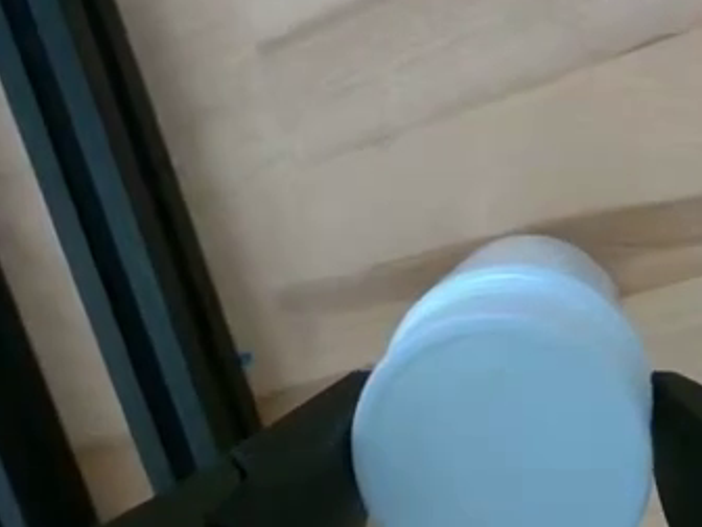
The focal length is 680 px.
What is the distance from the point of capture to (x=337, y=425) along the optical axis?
8.4 cm

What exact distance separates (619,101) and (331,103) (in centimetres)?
6.2

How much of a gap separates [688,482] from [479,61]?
9.3cm

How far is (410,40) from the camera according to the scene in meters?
0.145

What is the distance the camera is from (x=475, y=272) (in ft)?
0.333

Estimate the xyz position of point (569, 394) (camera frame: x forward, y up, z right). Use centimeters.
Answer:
(8.3, -1.7, 2.8)

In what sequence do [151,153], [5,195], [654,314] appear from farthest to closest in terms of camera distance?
[5,195] → [151,153] → [654,314]

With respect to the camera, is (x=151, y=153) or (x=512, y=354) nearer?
(x=512, y=354)

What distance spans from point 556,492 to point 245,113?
109 millimetres

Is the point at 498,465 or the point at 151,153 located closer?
the point at 498,465

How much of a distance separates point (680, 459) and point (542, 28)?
0.091 metres

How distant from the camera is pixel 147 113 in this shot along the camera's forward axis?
0.163 m

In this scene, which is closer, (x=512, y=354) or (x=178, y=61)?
(x=512, y=354)

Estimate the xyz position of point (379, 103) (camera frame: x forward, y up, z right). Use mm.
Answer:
(149, 35, 7)

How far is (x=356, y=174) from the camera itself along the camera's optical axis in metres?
0.152

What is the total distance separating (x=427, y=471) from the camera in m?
0.088

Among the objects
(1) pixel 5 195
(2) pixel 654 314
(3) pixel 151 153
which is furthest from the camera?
(1) pixel 5 195

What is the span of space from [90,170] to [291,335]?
0.056 metres

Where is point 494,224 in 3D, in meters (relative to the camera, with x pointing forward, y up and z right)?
(0.145, 0.008, 0.031)

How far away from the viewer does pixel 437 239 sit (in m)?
0.149

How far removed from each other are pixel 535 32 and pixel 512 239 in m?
0.043

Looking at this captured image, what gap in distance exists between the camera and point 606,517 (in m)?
0.083

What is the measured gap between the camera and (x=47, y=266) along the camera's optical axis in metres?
0.180
